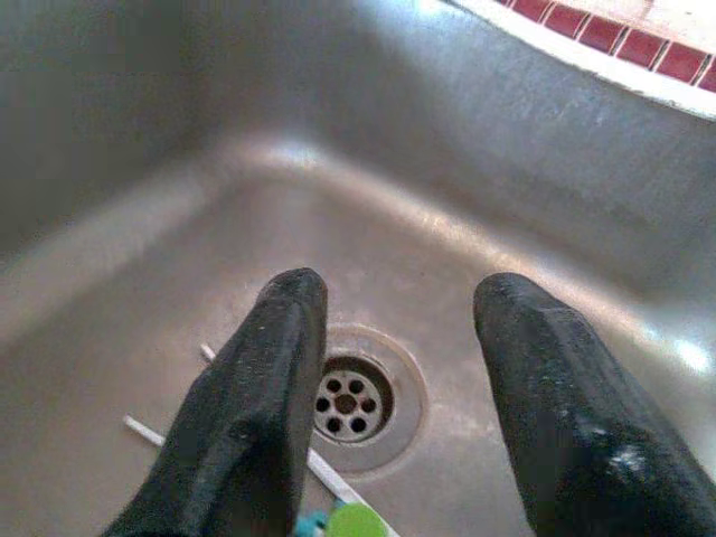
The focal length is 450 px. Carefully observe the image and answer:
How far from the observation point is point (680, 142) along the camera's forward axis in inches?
8.24

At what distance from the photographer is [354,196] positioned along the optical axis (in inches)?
12.65

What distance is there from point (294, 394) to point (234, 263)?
0.791ft

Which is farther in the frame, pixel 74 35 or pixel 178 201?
pixel 178 201

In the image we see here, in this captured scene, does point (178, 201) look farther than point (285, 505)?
Yes

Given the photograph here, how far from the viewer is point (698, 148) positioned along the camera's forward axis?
0.207 meters

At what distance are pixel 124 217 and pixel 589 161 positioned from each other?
0.281 metres

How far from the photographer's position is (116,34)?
0.239 meters

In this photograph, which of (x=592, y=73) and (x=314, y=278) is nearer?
(x=314, y=278)

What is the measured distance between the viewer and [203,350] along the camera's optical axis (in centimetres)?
25.3

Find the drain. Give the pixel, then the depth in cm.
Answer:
(352, 401), 25.6 cm

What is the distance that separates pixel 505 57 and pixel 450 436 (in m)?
0.209

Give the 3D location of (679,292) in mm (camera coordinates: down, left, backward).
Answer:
(17, -185, -252)

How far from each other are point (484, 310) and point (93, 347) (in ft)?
0.765

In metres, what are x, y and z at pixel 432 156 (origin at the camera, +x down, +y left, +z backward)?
(-0.068, -0.048, -0.283)

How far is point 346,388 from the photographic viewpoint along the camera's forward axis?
260mm

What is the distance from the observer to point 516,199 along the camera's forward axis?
0.272 m

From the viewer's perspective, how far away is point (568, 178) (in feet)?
0.815
